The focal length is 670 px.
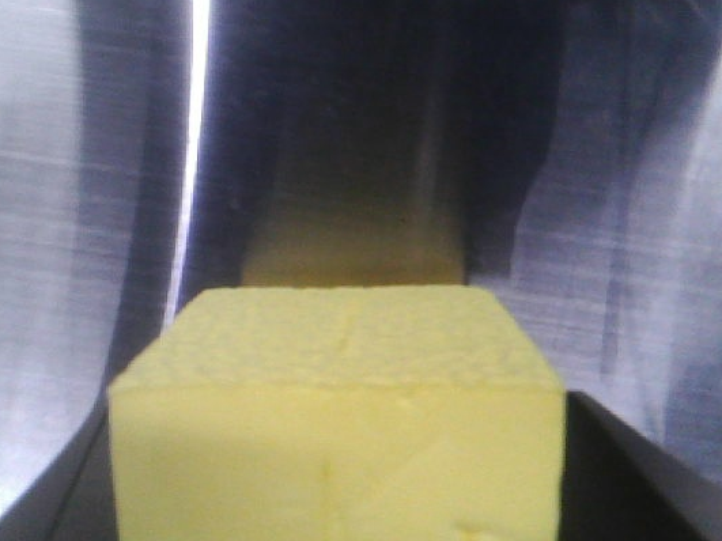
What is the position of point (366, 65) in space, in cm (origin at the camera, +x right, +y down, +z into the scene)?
(0.1, -4.5, 14.8)

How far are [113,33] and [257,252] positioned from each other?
5.8 centimetres

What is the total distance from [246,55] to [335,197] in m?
0.04

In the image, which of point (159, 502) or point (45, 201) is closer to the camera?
point (159, 502)

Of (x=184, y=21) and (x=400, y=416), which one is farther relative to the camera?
(x=184, y=21)

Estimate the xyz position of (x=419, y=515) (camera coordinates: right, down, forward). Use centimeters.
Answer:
(0.6, 2.7, 7.4)

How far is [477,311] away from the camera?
100 mm

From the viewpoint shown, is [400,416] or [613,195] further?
[613,195]

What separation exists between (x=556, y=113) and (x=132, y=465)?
0.12 m

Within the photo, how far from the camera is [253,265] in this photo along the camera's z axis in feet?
0.51

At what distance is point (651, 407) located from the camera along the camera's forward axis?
160 millimetres

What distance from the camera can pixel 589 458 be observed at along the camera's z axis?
9.2 centimetres

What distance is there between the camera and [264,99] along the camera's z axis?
0.15 metres

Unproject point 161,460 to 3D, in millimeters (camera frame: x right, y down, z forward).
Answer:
(-22, 21, 73)

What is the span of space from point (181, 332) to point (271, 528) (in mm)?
30

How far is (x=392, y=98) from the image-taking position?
0.489 ft

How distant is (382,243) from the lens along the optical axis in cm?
15.5

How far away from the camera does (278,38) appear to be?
14.7 centimetres

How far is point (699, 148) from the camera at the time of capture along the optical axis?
0.15 metres

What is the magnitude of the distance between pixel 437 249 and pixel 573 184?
0.109 feet
